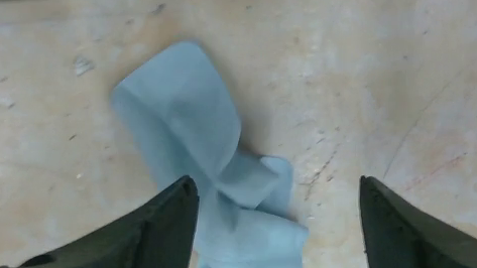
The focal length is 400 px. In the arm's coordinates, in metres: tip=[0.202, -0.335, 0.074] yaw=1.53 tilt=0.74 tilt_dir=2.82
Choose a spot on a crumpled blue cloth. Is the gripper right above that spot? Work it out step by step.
Crumpled blue cloth: pixel (220, 194)
Going straight down, the gripper lands at: (254, 157)
Gap right in the image ≈ -0.018 m
Gap up in the image ≈ -0.016 m
Image right, in the arm's axes = (cos(yaw), sin(yaw)) = (cos(1.53), sin(1.53)) = (0.041, 0.999)
Image up, in the arm's axes = (-sin(yaw), cos(yaw)) = (-0.999, 0.041)
Move = gap right · image right + gap up · image up = -0.018 · (0.041, 0.999) + (-0.016) · (-0.999, 0.041) = (0.015, -0.019) m
Target = tip + move = (0.202, -0.335) + (0.015, -0.019) = (0.217, -0.354) m
Length of the move = √(0.015² + (-0.019)²) = 0.024 m
Lined up (within 0.02 m)? 0.024 ≥ 0.02, so no
